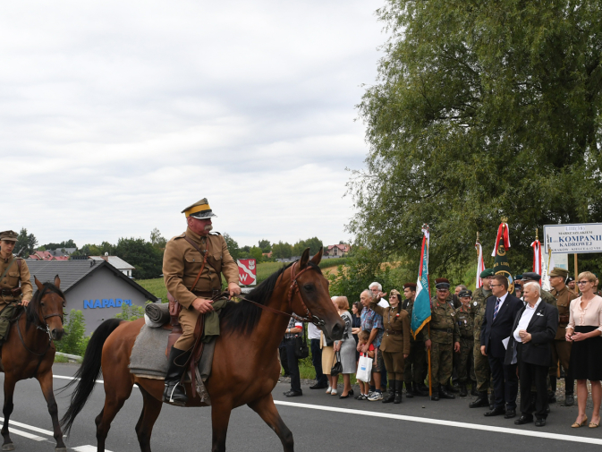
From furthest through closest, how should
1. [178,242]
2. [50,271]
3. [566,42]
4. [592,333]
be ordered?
[50,271] > [566,42] > [592,333] > [178,242]

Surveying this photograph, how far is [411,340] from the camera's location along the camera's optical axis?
1160 cm

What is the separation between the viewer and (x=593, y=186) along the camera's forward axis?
1843 centimetres

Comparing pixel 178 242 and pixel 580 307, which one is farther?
pixel 580 307

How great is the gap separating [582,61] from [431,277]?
795 centimetres

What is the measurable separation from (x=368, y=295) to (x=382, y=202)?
409 inches

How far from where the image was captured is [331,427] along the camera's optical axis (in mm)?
8991

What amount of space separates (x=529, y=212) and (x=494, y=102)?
11.3 feet

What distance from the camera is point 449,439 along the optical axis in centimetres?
794

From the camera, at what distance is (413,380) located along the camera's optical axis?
11850mm

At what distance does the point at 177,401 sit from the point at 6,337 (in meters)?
4.05

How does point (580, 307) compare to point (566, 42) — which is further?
point (566, 42)

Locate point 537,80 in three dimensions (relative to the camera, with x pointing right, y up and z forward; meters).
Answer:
(7.17, 4.42, 20.24)

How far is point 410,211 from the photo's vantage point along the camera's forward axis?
822 inches

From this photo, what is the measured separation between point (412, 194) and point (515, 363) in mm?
12825

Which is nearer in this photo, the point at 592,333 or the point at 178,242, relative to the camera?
the point at 178,242

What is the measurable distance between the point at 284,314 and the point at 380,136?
17826 mm

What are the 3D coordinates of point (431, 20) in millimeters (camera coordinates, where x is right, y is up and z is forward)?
(4122, 6470, 21210)

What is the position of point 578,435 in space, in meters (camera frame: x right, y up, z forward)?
(3.38, -2.55, 7.97)

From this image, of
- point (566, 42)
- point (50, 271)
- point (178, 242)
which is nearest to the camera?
point (178, 242)

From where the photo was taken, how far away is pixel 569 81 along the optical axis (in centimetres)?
2001

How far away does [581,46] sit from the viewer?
64.6ft

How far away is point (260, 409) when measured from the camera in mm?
5833
